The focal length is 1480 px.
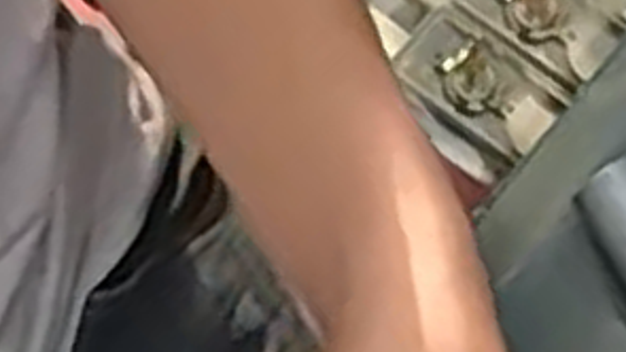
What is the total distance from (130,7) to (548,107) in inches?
11.58

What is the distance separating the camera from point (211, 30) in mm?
417

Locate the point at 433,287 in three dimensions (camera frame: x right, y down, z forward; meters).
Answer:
(0.029, 0.026, 0.351)

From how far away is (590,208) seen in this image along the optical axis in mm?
442

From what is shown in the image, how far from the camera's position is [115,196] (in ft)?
1.87

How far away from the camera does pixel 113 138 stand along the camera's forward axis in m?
0.58

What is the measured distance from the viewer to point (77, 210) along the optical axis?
0.56 m

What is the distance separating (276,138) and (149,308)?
17.6 centimetres

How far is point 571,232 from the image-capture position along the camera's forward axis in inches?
17.91

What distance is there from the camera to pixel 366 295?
0.35 metres

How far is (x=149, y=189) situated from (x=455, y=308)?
25.0cm

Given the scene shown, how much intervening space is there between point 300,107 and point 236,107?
24 millimetres

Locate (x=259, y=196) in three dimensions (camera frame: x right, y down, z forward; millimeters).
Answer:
(-14, 6, 403)

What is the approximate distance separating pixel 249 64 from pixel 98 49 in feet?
0.65

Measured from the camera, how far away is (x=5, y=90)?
0.50 metres

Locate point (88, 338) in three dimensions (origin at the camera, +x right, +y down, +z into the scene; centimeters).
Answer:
(-8.2, 5.9, 54.8)

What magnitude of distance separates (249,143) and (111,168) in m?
0.18

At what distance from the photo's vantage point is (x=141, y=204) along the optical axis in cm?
57.3
